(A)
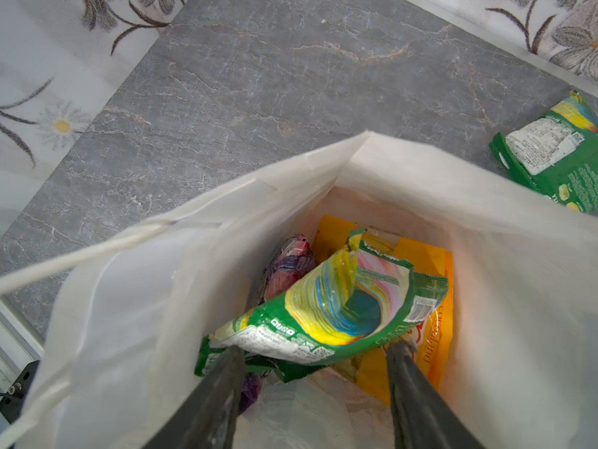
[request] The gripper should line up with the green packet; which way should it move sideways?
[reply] right
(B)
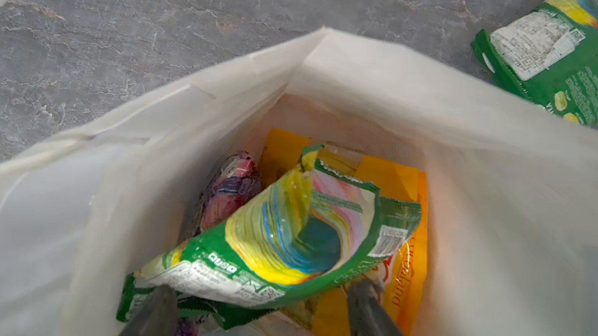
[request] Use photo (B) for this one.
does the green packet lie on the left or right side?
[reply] right
